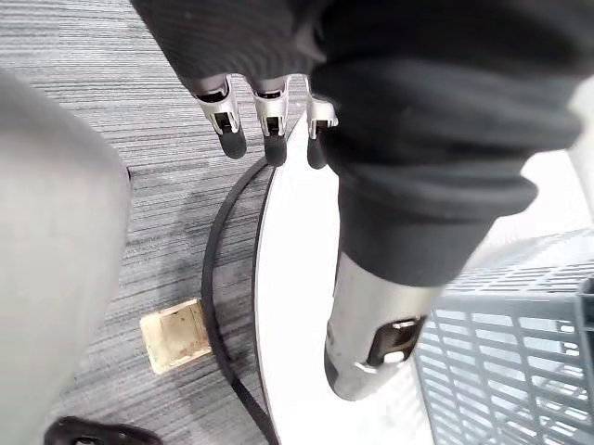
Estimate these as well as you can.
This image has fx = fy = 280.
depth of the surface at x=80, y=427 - 47 cm
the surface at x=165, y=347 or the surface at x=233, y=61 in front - The surface at x=233, y=61
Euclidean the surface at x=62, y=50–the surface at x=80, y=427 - 69 cm
